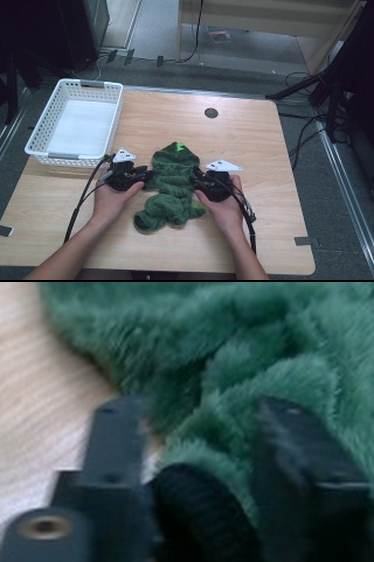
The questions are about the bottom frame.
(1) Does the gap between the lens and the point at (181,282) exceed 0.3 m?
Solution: no
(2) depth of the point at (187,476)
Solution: It's roughly 0.093 m from the lens.
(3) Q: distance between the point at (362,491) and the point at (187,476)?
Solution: They're about 0.030 m apart.
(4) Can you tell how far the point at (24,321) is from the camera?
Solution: Roughly 0.142 m.
